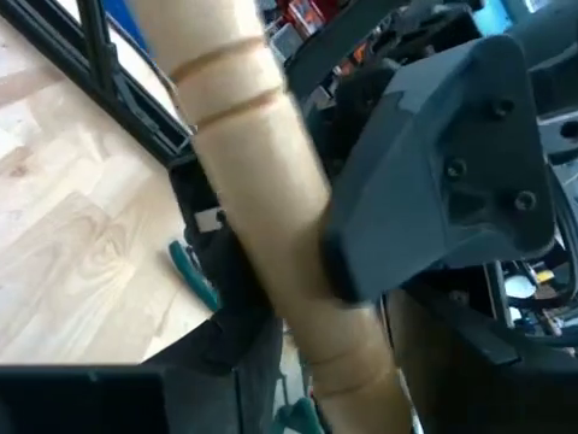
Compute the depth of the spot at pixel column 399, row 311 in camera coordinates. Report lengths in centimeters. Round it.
Depth: 9 centimeters.
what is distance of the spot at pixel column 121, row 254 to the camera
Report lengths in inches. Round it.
Depth: 15 inches.
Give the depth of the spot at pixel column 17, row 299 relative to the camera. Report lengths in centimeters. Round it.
It's 29 centimeters away.
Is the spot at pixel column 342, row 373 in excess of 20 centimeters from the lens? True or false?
false
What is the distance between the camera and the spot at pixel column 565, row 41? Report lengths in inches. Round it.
I'd estimate 4 inches.
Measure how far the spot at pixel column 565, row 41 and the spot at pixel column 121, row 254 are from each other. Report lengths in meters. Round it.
Approximately 0.38 meters.
